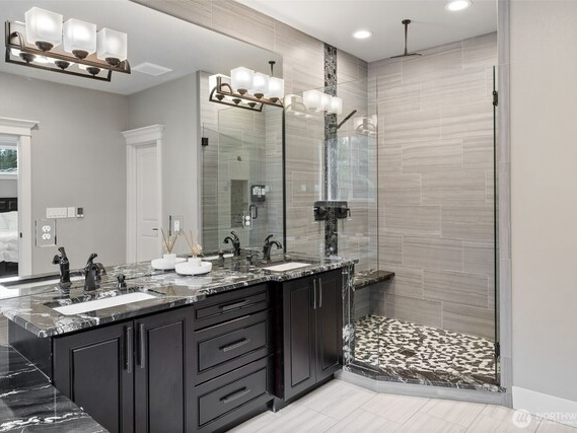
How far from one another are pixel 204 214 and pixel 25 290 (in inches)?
49.8

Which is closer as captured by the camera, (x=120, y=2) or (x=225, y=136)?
(x=120, y=2)

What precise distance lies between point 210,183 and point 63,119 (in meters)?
1.14

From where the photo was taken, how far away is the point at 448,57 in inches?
166

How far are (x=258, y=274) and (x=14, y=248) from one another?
1.37 m

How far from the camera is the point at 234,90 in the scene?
336 centimetres

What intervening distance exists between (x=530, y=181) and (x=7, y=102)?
9.92ft

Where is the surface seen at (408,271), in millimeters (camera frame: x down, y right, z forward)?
(579, 1264, 4477)

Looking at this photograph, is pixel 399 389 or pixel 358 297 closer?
pixel 399 389

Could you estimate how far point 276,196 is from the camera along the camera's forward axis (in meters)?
3.81

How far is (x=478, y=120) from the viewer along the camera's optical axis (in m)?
3.94

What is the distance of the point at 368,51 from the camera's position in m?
4.37

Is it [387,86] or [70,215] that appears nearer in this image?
[70,215]

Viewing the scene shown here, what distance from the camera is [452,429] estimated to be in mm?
2546

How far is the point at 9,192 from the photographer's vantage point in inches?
83.0

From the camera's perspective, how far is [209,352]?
2.34 metres

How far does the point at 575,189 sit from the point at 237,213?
2344 mm

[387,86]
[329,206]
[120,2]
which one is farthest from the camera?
[387,86]

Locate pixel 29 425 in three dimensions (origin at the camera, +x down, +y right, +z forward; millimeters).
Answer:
(653, -809, 1303)

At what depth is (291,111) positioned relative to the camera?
149 inches

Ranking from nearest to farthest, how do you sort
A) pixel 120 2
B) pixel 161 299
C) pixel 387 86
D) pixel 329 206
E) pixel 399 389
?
pixel 161 299 → pixel 120 2 → pixel 399 389 → pixel 329 206 → pixel 387 86

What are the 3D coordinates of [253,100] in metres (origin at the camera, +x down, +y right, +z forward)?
(-0.98, -0.30, 3.57)

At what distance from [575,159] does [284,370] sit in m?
2.20
